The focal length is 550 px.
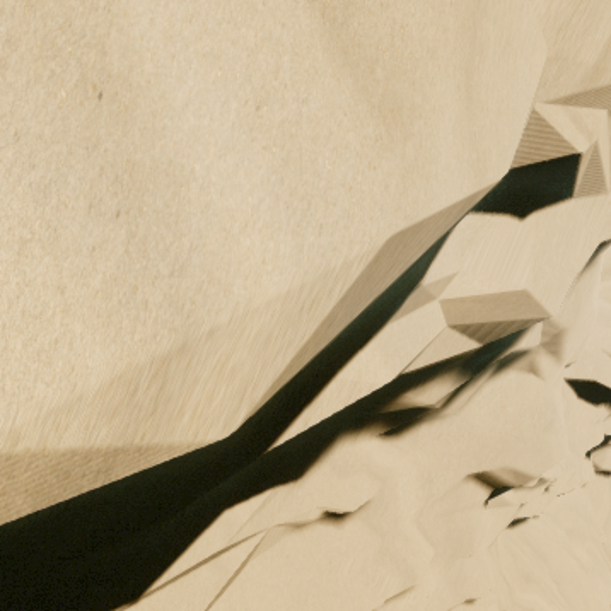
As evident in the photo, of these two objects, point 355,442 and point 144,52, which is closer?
point 144,52

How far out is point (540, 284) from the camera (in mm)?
4948

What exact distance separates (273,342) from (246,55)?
32.9 inches

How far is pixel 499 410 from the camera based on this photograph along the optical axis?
24.6 feet

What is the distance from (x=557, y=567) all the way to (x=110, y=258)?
15.9 m

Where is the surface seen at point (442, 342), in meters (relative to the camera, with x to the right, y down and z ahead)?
(1.17, 0.31, 4.94)

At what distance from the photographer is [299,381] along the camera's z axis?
11.3 feet

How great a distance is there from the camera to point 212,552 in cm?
433

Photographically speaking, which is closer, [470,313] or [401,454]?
[470,313]

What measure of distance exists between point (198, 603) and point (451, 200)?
367cm

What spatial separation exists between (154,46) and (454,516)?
734 cm

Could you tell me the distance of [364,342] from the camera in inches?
152

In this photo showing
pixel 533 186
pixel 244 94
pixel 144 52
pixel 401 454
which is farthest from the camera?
pixel 401 454

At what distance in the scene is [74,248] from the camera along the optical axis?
1.21 meters

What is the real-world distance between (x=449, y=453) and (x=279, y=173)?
614 centimetres

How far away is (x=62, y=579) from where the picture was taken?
315 centimetres

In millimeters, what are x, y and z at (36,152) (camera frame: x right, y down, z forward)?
(-607, -344, 1156)

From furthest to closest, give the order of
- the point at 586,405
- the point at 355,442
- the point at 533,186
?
1. the point at 586,405
2. the point at 355,442
3. the point at 533,186

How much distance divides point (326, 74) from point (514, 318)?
389 cm

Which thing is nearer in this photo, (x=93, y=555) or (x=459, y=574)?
(x=93, y=555)

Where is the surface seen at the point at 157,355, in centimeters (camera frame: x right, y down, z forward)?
(-38, 13, 135)

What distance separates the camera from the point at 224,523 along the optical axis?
4.47 m

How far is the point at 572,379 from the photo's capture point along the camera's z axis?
1363 cm
